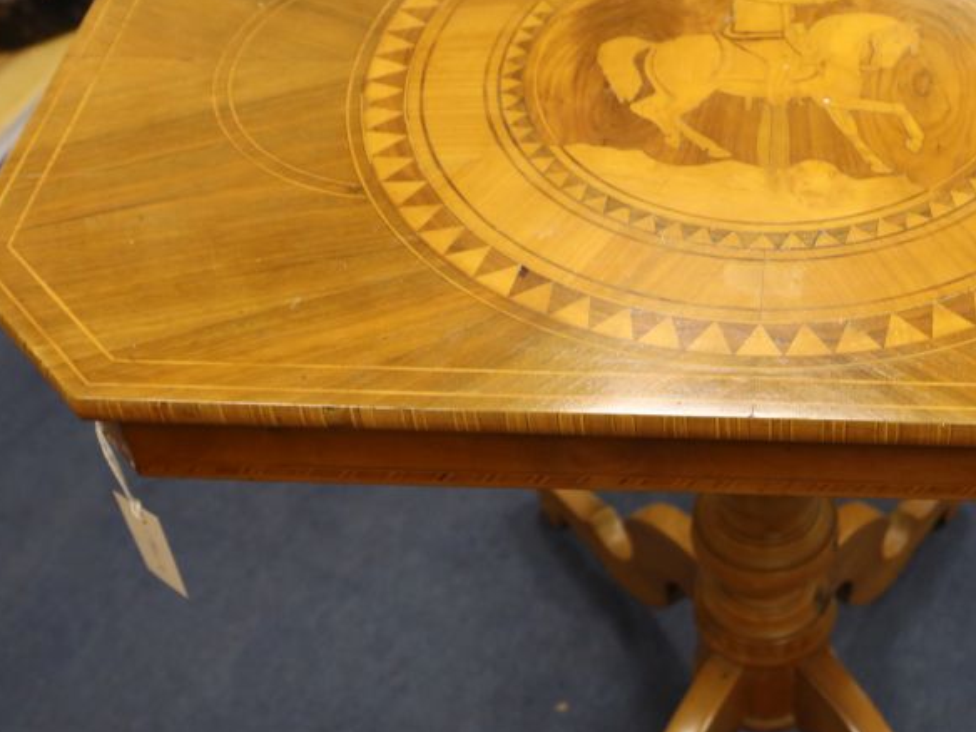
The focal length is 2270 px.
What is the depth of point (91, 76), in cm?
97.5
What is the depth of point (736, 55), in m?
1.00
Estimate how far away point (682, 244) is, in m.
0.91
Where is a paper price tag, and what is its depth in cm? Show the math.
Pixel: (142, 523)
Edge pixels: (96, 425), (184, 599)
Size in the image = sqrt((184 - 96)^2 + (599 - 425)^2) = 195 px
Actual size ≈ 8.0 cm
Distance from the camera = focal length * actual size / size in the image = 2270 * 8.0 / 195 = 93.1 cm
